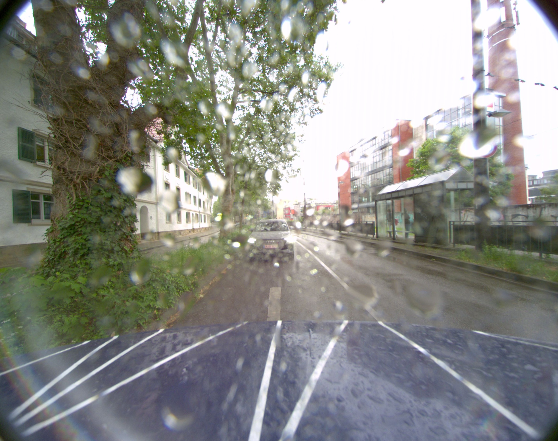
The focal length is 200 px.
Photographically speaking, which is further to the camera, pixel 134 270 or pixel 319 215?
pixel 319 215

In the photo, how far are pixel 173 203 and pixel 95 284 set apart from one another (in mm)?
23527

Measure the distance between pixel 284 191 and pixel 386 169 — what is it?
23548 mm

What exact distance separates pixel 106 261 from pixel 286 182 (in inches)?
672

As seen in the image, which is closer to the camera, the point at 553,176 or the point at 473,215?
the point at 473,215

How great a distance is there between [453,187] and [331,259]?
17.8ft

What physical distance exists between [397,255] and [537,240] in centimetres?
396

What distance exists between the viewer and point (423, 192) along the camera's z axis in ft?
27.9

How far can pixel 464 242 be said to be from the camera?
696 centimetres

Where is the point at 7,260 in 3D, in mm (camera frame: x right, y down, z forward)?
(-11819, 1640, 8488)

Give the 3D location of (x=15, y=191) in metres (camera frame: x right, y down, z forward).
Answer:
(-12.00, -1.41, 8.90)

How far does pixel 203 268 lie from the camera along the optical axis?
511 cm

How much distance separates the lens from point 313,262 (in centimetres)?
749

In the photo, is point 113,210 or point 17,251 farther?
point 17,251

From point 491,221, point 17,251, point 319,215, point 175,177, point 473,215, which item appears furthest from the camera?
point 319,215

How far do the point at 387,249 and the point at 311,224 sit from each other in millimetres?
16488

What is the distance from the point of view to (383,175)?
3710 cm

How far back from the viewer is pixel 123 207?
3389 millimetres

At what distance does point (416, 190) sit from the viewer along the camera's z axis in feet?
28.9

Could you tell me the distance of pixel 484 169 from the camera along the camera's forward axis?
21.5 m

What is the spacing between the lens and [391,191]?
10.9 meters

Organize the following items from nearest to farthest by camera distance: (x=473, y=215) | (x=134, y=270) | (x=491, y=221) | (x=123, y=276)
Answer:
(x=123, y=276) → (x=134, y=270) → (x=491, y=221) → (x=473, y=215)

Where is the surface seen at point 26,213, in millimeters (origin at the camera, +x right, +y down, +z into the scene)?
(-11928, -409, 9228)
